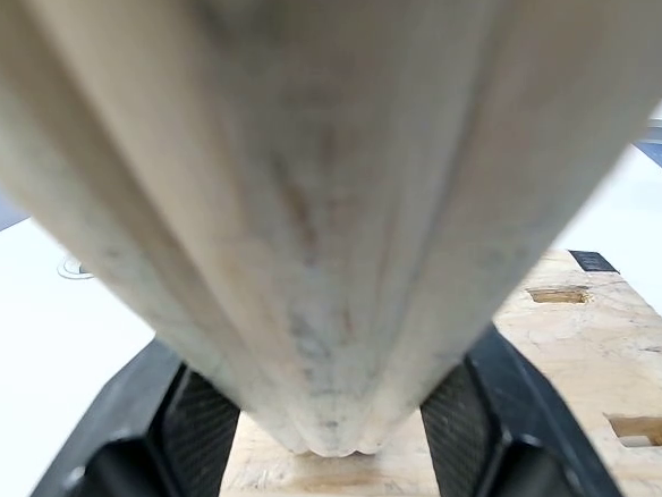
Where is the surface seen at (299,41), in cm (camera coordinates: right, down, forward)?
(-0.2, -1.6, 2.8)

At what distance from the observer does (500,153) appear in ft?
0.110

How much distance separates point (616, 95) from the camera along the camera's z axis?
1.21 inches

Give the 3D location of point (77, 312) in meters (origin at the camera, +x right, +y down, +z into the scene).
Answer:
(-0.165, 0.042, 0.227)

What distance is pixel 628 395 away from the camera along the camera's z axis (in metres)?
0.140

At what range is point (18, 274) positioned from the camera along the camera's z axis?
25.9 cm

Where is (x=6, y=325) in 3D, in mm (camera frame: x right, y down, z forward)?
(-204, 48, 217)

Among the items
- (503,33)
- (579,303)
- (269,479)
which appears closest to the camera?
(503,33)

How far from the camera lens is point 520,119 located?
0.104 feet

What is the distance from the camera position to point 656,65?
2.9 cm

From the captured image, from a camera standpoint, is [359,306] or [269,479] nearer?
[359,306]

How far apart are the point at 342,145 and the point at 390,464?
10.4 centimetres

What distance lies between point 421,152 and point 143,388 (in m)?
0.058

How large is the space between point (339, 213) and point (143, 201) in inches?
0.81

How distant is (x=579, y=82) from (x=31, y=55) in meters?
0.046

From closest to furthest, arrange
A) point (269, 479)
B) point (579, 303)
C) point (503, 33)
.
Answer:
point (503, 33)
point (269, 479)
point (579, 303)

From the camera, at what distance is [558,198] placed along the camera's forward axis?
1.46 inches

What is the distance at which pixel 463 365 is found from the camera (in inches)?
2.36

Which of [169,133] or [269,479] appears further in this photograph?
[269,479]

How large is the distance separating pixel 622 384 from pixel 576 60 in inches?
6.86

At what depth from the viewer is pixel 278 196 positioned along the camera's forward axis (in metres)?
0.035

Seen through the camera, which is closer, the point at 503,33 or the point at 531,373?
the point at 503,33
